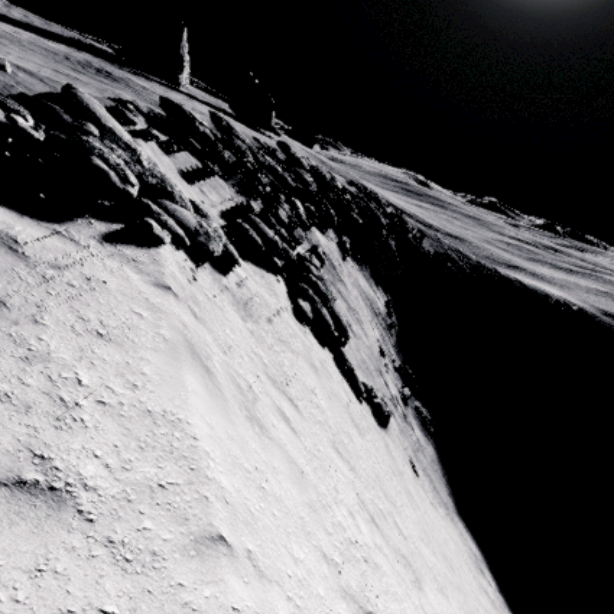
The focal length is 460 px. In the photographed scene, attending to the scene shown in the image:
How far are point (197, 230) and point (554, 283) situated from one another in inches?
2957

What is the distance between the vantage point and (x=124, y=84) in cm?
2752

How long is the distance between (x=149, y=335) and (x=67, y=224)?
7.98 feet

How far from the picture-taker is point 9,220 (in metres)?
6.05

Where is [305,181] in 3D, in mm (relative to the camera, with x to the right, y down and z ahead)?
(22, -6334, 24806)

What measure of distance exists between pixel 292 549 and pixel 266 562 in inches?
32.2

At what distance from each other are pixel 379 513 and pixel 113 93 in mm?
15915

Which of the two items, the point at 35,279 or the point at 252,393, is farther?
the point at 252,393

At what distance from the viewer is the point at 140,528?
3592 millimetres

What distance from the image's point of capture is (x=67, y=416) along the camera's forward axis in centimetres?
408

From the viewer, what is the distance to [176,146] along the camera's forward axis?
15540 millimetres

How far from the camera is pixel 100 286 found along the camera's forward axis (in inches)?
239

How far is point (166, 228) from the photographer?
8808 mm

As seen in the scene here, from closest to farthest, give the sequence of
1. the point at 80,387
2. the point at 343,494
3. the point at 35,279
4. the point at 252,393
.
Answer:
the point at 80,387, the point at 35,279, the point at 252,393, the point at 343,494

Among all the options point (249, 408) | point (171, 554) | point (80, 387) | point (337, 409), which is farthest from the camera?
point (337, 409)

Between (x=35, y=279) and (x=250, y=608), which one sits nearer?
(x=250, y=608)

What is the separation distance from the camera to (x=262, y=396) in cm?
777

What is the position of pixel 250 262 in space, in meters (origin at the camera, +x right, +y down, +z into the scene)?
(-1.53, -1.18, 13.34)

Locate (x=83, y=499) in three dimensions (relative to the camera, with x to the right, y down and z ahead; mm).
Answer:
(-1686, 1466, 3519)

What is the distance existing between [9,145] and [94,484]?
6606 mm

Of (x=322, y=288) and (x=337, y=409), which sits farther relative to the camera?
(x=322, y=288)

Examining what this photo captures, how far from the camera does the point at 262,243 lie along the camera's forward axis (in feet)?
47.3

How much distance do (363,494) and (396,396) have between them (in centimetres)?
1108
